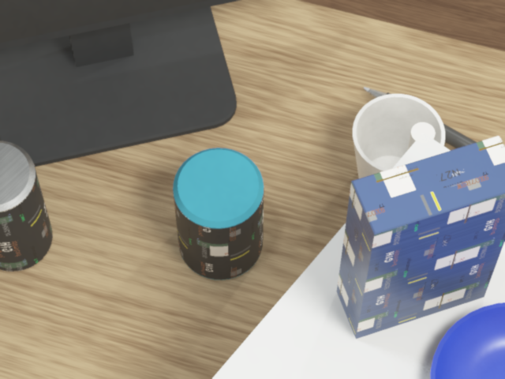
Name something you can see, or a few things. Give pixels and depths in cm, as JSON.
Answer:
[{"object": "can", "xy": [219, 212], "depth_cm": 113.4}]

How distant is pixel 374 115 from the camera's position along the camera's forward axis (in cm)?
122.5

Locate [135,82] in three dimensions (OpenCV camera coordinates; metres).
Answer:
(-0.109, -0.099, 1.309)

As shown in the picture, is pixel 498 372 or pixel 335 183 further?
pixel 335 183

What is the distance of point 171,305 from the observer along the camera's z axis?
3.989ft

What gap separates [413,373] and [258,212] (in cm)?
24.5

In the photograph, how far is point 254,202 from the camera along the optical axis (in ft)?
3.737

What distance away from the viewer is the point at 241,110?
1307mm

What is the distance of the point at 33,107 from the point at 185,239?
21.8 centimetres

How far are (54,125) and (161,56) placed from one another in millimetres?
121

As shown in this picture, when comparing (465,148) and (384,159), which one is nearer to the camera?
(465,148)

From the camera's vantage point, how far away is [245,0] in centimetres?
136.4

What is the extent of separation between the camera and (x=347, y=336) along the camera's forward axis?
3.175ft

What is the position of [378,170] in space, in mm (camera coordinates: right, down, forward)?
(105, -16, 1182)

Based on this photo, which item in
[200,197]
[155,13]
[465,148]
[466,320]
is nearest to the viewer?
[465,148]

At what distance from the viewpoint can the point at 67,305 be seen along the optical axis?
1216mm

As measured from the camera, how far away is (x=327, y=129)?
1297mm

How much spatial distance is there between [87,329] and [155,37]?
29.6 centimetres
